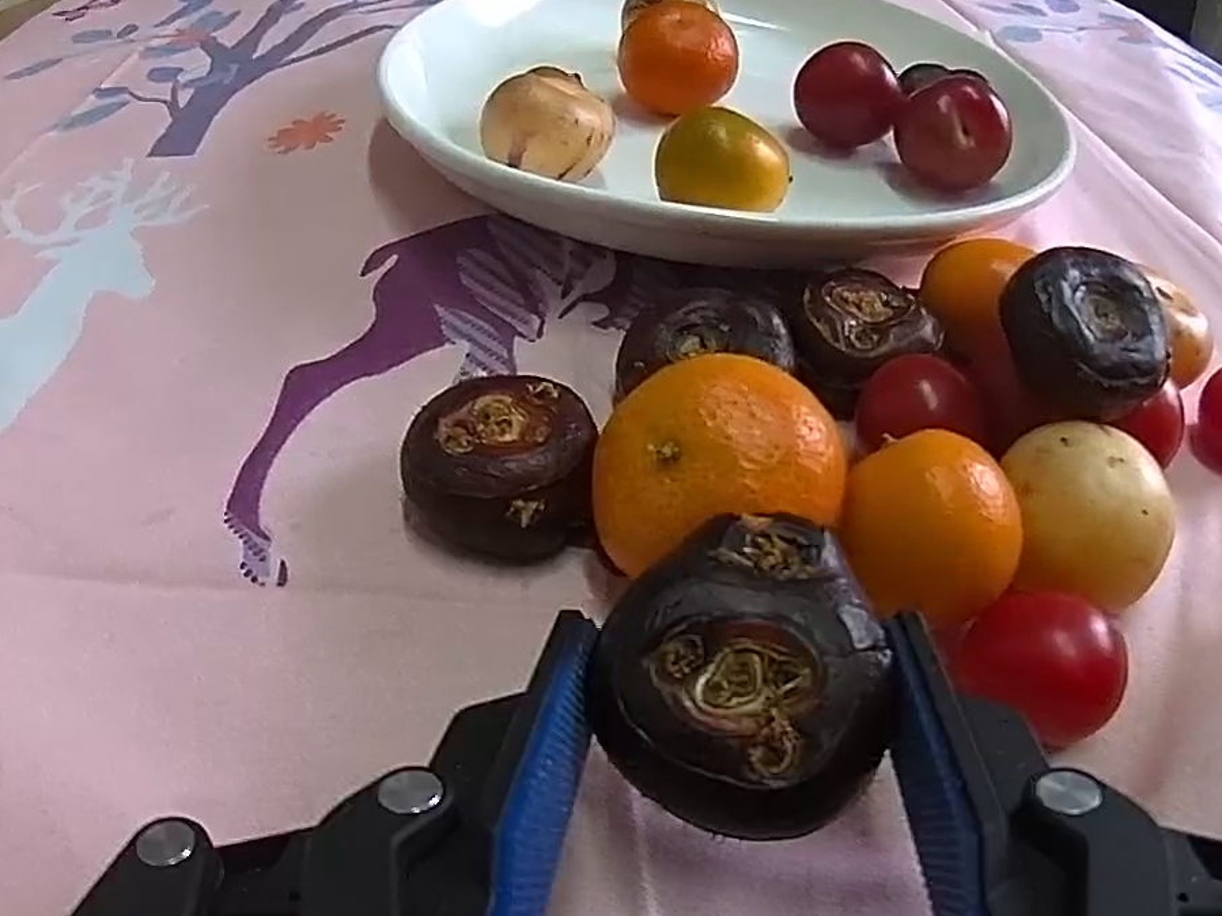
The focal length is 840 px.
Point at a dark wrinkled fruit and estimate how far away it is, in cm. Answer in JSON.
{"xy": [744, 659], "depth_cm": 10.6}
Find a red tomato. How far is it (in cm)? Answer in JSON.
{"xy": [1045, 653], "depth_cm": 13.4}
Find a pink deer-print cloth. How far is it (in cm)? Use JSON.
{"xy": [71, 561], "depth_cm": 13.9}
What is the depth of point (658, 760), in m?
0.103
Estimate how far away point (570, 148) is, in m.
0.228
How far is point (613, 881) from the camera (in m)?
0.118
